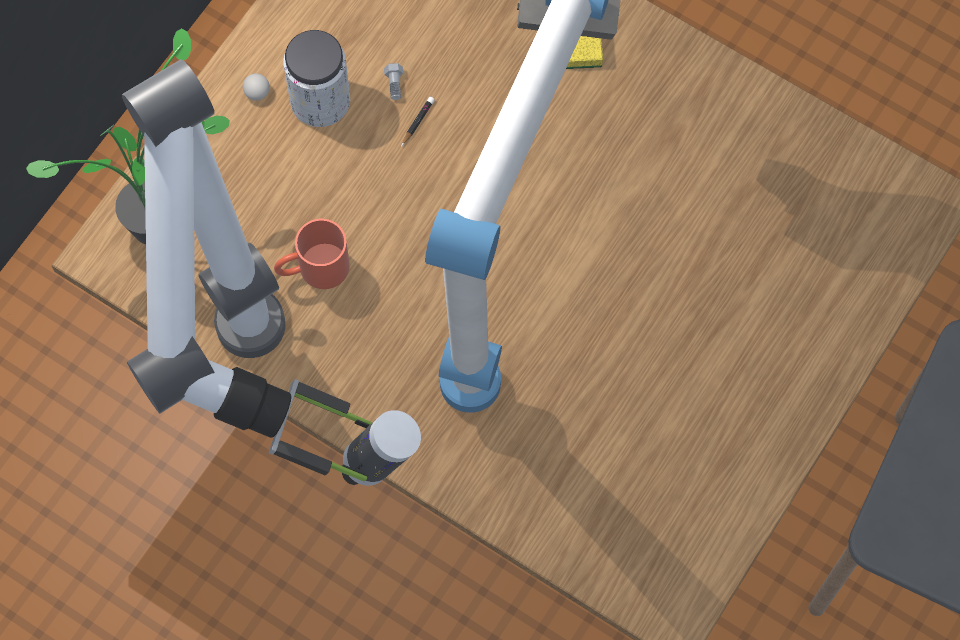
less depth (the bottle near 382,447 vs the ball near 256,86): the bottle
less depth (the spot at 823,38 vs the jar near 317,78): the jar near 317,78
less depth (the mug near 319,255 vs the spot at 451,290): the spot at 451,290
